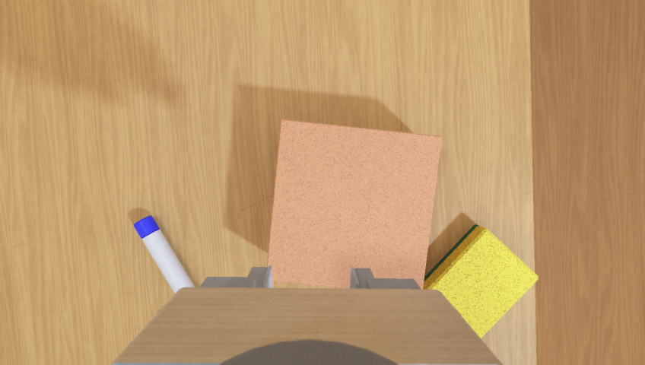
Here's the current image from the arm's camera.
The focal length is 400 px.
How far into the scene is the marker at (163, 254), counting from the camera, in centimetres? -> Maybe 34 cm.
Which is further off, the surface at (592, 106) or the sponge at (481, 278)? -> The surface at (592, 106) is further.
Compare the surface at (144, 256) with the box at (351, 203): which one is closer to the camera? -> The box at (351, 203) is nearer the lens.
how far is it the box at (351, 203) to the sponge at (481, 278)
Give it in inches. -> Best guess: 5 in.
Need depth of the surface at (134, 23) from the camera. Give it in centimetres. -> Roughly 35 cm.
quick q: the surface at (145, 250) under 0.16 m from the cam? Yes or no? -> No
